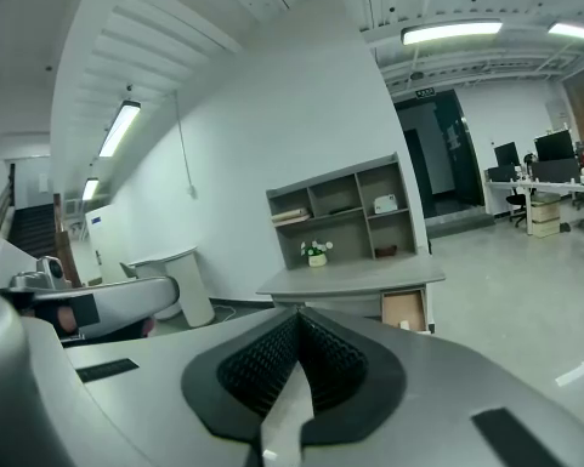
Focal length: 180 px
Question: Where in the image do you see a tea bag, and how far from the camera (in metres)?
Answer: Not in frame

